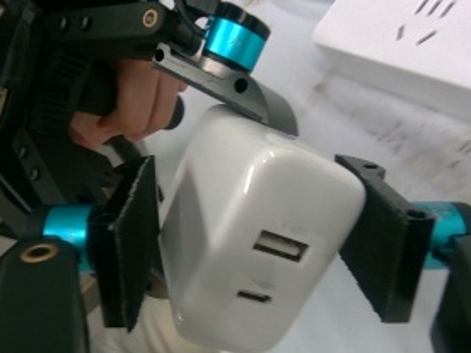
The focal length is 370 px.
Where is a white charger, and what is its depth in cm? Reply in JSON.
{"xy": [263, 203], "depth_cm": 8.1}
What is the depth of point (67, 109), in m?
0.146
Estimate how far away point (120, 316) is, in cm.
7.7
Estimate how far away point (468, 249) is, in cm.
7.2
